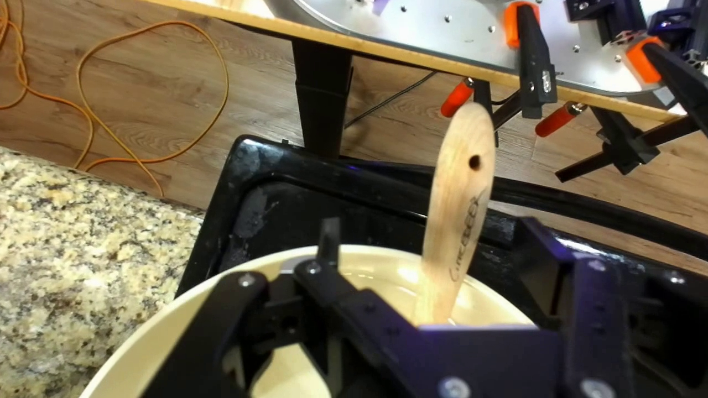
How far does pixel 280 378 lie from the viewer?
0.265 m

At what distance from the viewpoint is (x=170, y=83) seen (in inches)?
48.98

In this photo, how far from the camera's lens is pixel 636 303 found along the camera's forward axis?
111mm

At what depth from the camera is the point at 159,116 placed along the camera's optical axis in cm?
122.5

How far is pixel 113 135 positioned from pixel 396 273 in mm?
1265

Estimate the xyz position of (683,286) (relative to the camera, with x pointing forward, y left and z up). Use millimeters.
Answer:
(109, -88, -23)

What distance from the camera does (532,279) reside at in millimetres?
151

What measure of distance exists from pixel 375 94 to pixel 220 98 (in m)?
0.488

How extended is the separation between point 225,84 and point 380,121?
0.496 metres

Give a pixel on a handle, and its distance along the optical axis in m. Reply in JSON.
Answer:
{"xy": [459, 210], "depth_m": 0.156}

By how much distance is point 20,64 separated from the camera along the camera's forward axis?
3.959ft

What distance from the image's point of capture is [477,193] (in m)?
0.155

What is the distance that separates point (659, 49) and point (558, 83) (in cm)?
8.7

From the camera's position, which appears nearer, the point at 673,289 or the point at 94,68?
the point at 673,289

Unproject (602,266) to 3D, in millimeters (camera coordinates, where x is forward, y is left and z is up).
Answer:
(120, -73, -20)

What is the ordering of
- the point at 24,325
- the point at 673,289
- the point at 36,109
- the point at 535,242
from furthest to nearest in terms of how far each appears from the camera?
the point at 36,109, the point at 24,325, the point at 535,242, the point at 673,289

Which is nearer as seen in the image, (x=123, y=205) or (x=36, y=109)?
(x=123, y=205)

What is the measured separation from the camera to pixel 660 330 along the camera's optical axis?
113mm
